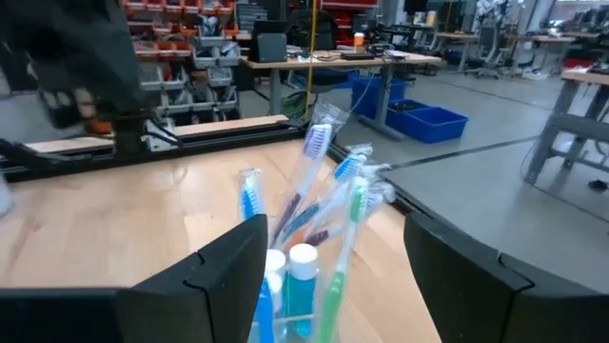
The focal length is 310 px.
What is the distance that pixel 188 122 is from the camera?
2.082 meters

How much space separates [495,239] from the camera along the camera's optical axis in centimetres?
171.2

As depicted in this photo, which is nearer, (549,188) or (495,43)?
(549,188)

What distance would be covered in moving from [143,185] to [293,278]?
380mm

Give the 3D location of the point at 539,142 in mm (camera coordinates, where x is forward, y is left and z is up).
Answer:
(2244, -1716, 224)

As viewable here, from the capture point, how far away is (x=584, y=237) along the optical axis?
1.757m

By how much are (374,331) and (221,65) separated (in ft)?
6.559

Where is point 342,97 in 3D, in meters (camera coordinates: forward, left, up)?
(3.627, -0.426, 0.885)

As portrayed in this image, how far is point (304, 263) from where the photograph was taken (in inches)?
9.59

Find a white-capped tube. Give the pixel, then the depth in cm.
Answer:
(304, 257), 24.6 cm

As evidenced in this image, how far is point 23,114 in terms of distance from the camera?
2.976m

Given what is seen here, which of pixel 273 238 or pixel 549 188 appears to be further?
pixel 549 188

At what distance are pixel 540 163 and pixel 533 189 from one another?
0.677ft

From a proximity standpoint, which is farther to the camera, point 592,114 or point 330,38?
point 330,38

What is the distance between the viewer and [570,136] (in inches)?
93.65

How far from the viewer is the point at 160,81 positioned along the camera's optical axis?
6.270 feet

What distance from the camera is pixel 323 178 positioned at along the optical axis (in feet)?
1.832

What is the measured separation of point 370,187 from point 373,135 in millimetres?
2918
